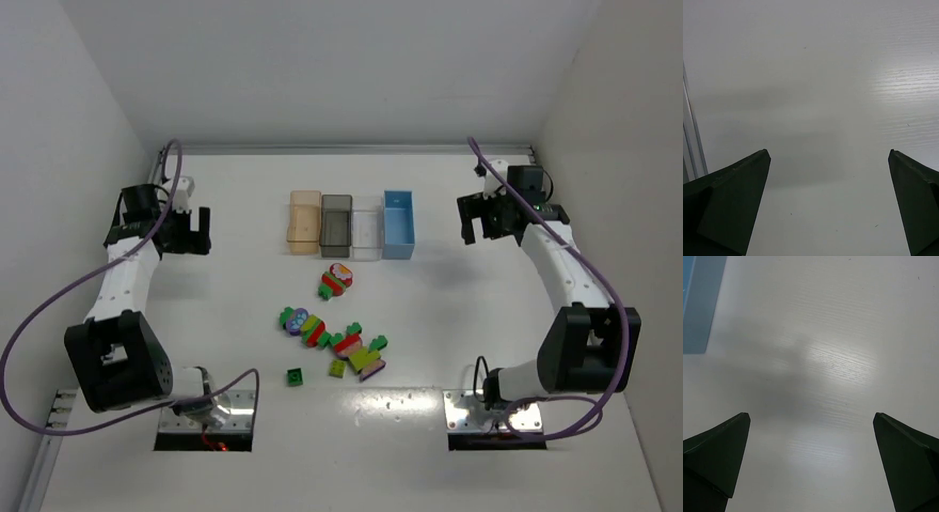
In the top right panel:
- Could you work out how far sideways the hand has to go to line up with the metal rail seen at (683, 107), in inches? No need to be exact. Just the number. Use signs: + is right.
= -8
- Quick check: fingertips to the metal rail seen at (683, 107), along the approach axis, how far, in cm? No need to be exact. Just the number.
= 12
